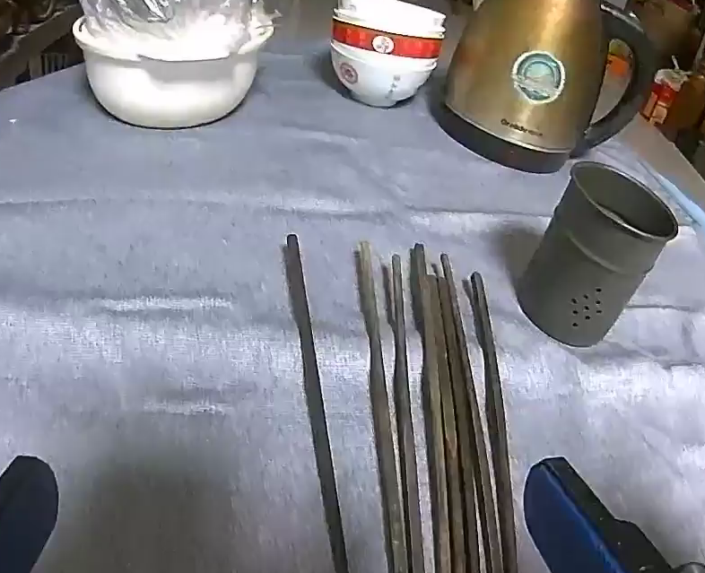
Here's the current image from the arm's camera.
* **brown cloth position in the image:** no brown cloth in this image
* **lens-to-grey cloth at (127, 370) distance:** 26 centimetres
